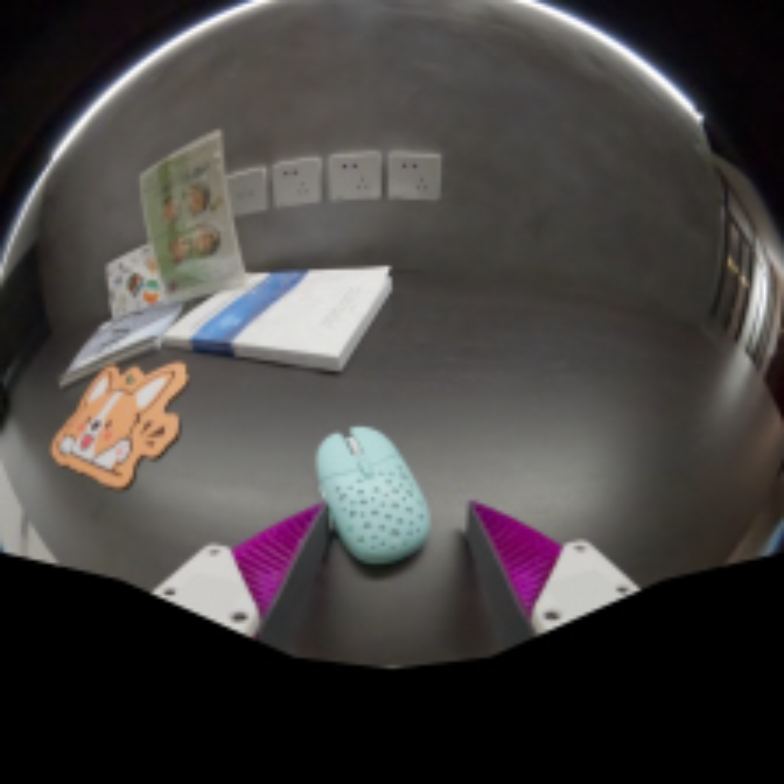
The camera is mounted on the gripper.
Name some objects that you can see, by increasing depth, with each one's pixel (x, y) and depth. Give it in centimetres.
- mint green computer mouse: [376, 509]; 15.6 cm
- white book: [316, 320]; 35.8 cm
- green photo card: [187, 204]; 36.2 cm
- white wall socket: [299, 180]; 42.0 cm
- white wall socket: [246, 190]; 42.2 cm
- white wall socket: [351, 176]; 42.3 cm
- white wall socket: [411, 176]; 42.4 cm

